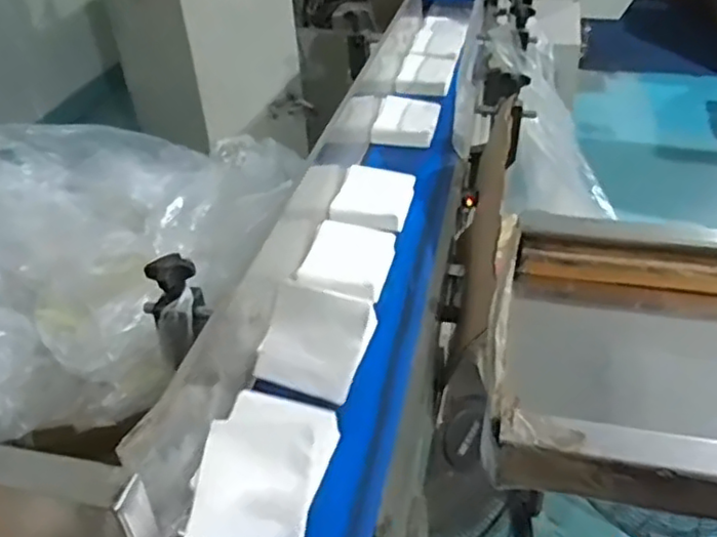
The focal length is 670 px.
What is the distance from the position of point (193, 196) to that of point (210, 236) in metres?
0.147

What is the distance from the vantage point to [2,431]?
0.870 meters

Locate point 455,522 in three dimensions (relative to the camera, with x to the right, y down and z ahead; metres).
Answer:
(0.196, 0.508, 1.369)

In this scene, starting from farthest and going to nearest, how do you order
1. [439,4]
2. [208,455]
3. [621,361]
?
[439,4]
[621,361]
[208,455]

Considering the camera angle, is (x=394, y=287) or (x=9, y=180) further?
(x=9, y=180)

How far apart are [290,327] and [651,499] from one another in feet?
1.080

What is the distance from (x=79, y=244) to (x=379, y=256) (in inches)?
22.07

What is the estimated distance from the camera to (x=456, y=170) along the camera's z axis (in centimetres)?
98.1

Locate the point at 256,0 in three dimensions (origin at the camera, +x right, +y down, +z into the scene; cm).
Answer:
(-26.3, -69.6, 170.5)

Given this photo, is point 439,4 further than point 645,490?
Yes

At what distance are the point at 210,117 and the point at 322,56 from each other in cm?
75.1

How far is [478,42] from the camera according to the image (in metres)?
1.251

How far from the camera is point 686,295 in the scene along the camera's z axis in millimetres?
682

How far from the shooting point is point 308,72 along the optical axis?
2442 millimetres

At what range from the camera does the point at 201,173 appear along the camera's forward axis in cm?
122.2

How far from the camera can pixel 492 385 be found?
1.774 feet

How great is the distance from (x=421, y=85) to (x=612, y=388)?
70.9cm

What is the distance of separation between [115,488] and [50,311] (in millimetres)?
657

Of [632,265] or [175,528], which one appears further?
[632,265]

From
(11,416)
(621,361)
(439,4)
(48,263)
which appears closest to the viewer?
(621,361)

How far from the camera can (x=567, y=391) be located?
0.658m

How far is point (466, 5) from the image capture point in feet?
4.499

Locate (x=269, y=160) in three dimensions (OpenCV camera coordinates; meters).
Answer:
(-0.168, -0.204, 1.247)
